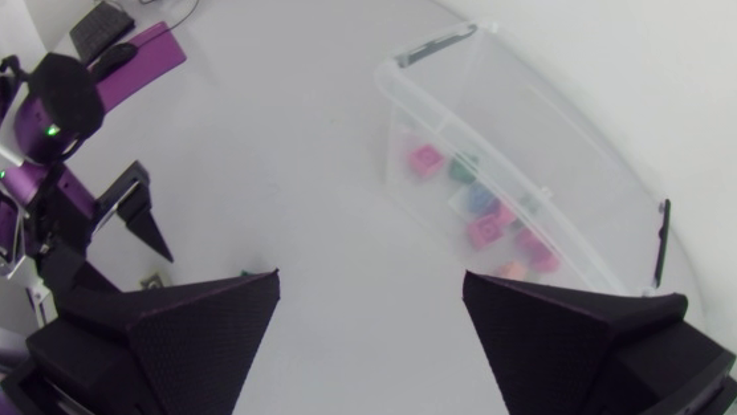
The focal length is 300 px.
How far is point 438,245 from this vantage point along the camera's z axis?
338 mm

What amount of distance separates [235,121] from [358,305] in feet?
0.967

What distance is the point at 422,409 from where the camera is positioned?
25.6 centimetres

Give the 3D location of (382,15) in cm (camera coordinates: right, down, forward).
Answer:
(2.8, -40.7, 54.6)

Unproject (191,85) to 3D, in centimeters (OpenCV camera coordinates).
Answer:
(-29.3, -19.9, 40.6)

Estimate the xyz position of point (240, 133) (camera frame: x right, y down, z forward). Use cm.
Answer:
(-17.3, -9.9, 37.3)

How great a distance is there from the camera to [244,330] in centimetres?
7.7

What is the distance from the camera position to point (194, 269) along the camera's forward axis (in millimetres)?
290

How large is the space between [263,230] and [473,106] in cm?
29.3

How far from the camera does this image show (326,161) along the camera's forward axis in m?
0.369

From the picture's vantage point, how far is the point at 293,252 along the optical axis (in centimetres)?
31.5

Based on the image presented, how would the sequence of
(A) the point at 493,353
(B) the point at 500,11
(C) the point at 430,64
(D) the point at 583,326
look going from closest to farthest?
(D) the point at 583,326
(A) the point at 493,353
(C) the point at 430,64
(B) the point at 500,11

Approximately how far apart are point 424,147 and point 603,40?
1.590 feet

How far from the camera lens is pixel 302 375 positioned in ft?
0.855

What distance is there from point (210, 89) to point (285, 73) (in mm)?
126

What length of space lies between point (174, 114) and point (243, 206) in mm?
212

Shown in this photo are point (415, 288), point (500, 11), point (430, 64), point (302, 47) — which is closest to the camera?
point (430, 64)

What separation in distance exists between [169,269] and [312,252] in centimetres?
17.2

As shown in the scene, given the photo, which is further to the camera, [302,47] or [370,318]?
[302,47]

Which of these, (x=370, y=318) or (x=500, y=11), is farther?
(x=500, y=11)

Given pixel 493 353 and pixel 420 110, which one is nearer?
pixel 493 353

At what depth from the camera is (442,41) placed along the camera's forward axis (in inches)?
9.74

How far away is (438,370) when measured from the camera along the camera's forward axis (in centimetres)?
27.6
